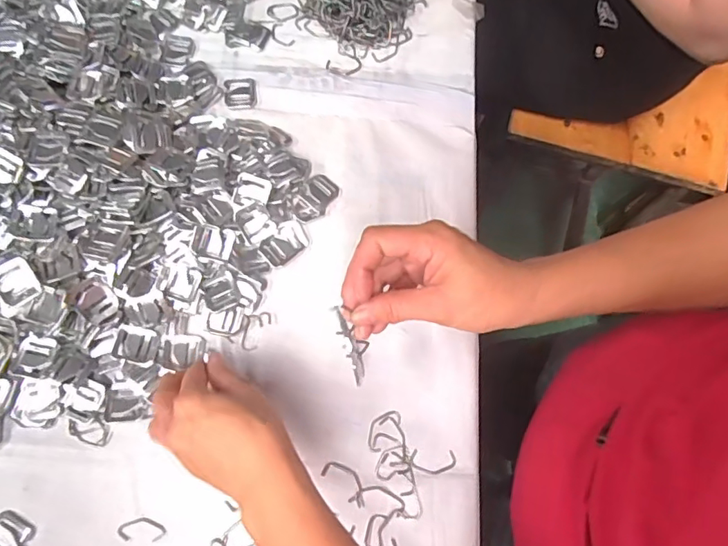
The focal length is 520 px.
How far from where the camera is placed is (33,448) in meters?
0.430

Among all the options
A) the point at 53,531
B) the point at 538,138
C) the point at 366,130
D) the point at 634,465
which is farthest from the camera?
the point at 538,138

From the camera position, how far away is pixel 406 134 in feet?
1.715

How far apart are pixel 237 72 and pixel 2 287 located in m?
0.294

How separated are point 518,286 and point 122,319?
0.327m

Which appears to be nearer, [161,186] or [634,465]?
[634,465]

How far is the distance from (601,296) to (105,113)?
1.461ft

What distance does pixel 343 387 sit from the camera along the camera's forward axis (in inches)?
17.76

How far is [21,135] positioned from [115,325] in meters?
0.186

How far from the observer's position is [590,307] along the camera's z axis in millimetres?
323

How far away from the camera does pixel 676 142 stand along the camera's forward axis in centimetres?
72.9

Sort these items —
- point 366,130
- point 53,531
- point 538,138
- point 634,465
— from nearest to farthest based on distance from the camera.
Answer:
1. point 634,465
2. point 53,531
3. point 366,130
4. point 538,138

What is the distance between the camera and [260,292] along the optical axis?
469mm

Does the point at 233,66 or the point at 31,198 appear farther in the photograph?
the point at 233,66

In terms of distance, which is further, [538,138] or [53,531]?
[538,138]

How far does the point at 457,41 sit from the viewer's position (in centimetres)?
55.8

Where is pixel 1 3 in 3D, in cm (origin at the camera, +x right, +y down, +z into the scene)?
(-37.2, -27.6, 53.7)

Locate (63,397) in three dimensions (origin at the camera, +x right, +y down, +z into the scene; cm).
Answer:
(-24.7, 10.3, 43.1)

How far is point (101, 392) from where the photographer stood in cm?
43.9

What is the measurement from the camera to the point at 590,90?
721mm

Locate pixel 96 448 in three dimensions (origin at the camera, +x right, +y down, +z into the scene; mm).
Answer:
(-219, 144, 429)

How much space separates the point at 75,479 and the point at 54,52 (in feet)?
1.244

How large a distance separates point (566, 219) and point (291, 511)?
1.292 m
